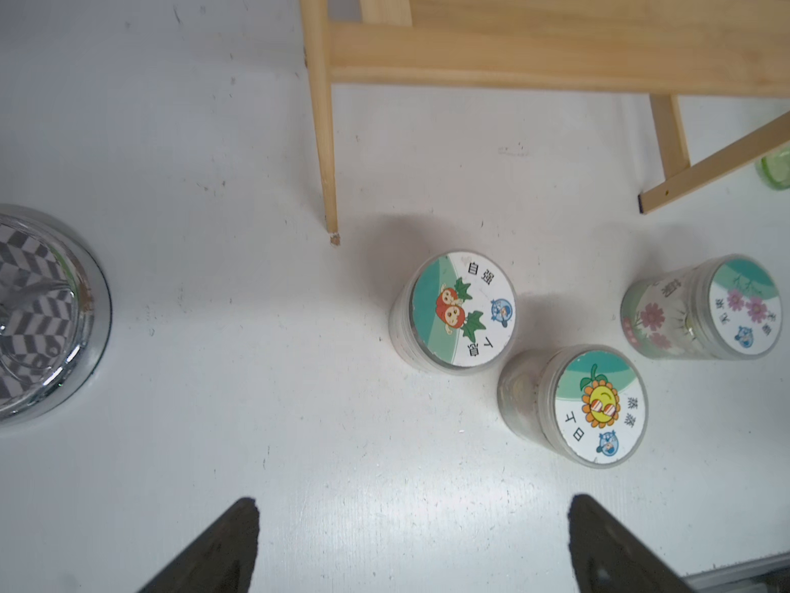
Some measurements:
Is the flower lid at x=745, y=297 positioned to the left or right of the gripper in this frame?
right

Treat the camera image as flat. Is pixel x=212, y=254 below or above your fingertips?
above

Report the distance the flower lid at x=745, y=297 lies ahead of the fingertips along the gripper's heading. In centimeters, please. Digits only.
19.6

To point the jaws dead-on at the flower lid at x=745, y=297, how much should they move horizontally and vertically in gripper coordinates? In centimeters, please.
28.7 right and 2.9 down

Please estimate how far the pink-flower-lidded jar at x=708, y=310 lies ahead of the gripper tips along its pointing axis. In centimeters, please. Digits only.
18.5

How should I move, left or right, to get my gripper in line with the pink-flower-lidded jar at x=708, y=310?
right

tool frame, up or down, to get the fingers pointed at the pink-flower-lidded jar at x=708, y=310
down

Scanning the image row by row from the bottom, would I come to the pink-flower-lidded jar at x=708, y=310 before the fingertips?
no

